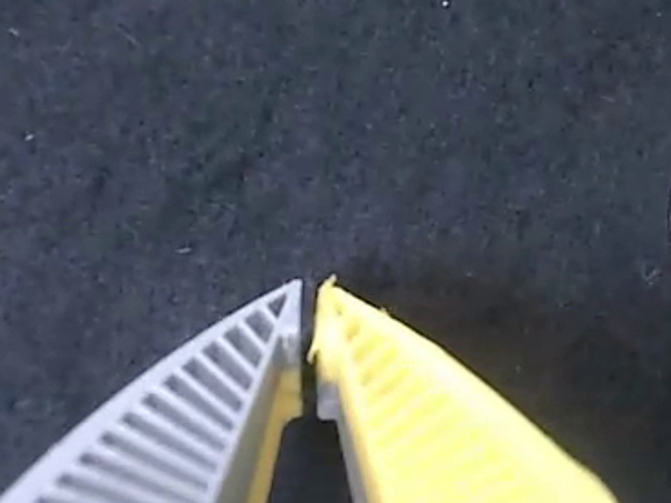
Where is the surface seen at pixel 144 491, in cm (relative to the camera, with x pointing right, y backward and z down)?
(-2.0, -9.1, 2.5)

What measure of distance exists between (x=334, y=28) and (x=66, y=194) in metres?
0.053

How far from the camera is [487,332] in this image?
14.0 centimetres

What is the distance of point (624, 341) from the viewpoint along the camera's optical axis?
5.54 inches

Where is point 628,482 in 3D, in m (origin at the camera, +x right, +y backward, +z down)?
(0.048, -0.141, 0.038)

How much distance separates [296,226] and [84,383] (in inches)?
1.68

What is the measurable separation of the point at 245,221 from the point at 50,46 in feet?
0.145

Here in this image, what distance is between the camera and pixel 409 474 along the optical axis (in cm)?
9.6

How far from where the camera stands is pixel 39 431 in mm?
139

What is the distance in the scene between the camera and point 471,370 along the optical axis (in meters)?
0.140

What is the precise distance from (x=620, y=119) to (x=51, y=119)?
0.097m

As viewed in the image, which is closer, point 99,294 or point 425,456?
point 425,456

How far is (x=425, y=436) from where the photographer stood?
101 mm

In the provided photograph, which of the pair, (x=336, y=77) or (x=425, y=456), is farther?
(x=336, y=77)

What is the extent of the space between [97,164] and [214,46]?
1.10 inches

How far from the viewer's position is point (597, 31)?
0.141m

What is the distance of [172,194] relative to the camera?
139mm

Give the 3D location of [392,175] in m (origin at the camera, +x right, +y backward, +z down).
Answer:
(0.010, -0.140, -0.013)

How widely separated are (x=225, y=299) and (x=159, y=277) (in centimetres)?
1.1

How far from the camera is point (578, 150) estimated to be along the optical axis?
0.461 feet

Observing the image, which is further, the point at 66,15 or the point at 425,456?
the point at 66,15
